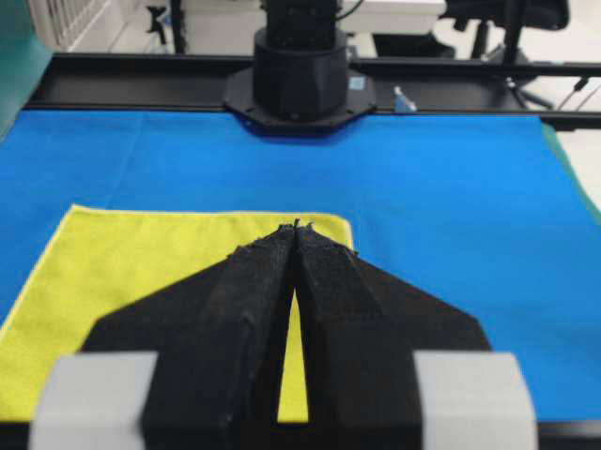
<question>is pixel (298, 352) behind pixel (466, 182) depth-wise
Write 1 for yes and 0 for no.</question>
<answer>0</answer>
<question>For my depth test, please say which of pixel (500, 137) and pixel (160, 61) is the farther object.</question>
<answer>pixel (160, 61)</answer>
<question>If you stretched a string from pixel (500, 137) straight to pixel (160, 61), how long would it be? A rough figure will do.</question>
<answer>about 49 cm</answer>
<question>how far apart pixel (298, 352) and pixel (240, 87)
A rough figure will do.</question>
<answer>about 47 cm</answer>
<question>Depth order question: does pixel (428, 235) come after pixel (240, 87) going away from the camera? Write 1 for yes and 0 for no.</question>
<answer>0</answer>
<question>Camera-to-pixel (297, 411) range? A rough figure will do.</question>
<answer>about 40 cm</answer>
